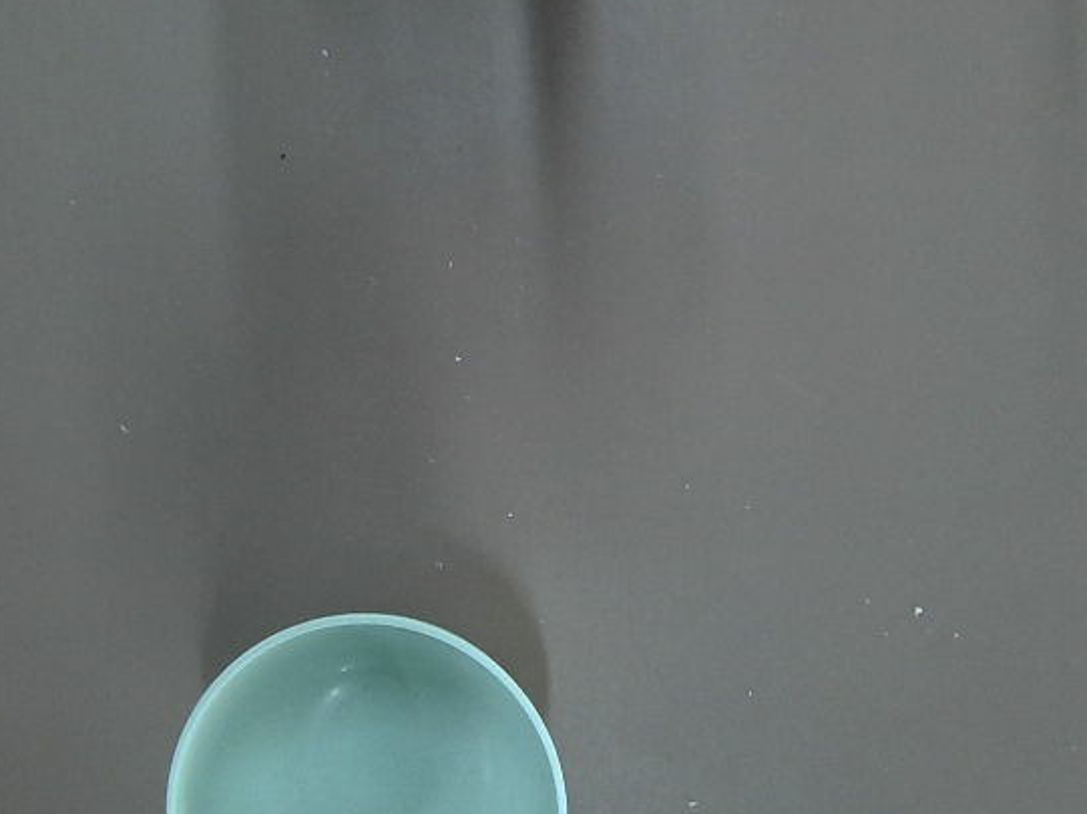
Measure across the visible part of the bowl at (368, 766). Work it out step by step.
Real span: about 13.1 cm
Edges: (173, 763), (559, 763)
Apparent span = 559 - 173 = 386 px
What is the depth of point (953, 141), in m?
0.35
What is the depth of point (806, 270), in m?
0.36
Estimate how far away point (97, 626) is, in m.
0.37
